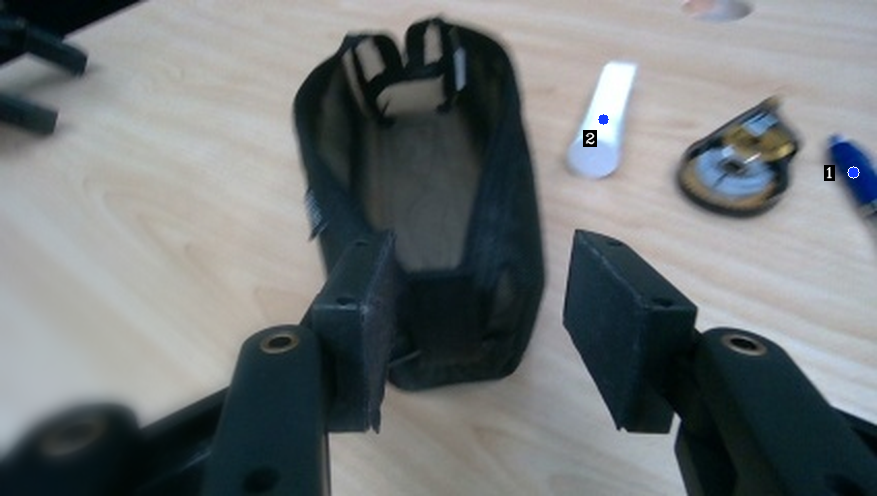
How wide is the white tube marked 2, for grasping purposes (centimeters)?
About 2.2 cm across.

